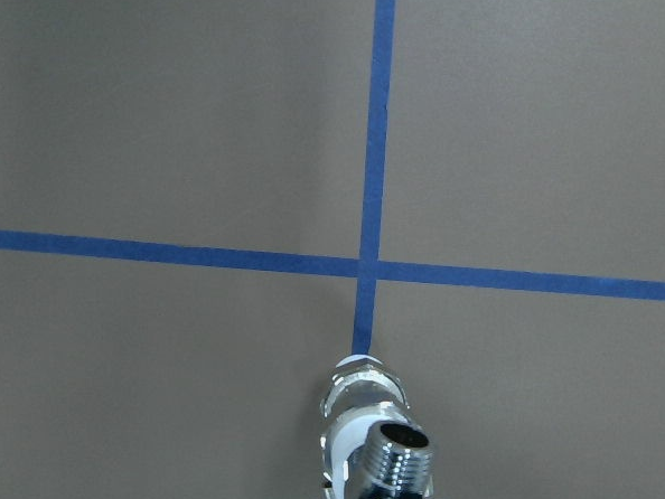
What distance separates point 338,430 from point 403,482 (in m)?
0.052

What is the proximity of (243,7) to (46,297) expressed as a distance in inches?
7.17

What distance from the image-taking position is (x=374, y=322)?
0.899ft

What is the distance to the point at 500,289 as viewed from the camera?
272mm

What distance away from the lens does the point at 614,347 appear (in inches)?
10.78

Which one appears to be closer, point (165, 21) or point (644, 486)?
point (165, 21)

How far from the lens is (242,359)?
277 mm

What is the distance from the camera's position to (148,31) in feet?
0.855

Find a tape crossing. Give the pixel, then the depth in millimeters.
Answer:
[368, 265], 271 millimeters

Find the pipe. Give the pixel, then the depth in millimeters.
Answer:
(401, 454), 148 millimeters

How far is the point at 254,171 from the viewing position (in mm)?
267

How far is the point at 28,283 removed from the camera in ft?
0.898

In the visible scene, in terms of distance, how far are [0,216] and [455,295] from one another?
0.793 ft

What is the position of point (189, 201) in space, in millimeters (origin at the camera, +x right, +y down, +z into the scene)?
(-74, -25, 269)

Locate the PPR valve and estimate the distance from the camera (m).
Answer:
[356,424], 0.195 m

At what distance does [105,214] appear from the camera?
0.885 ft

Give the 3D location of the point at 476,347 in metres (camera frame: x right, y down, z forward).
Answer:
(0.077, 0.052, 0.275)

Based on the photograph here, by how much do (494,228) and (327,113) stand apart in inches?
4.13
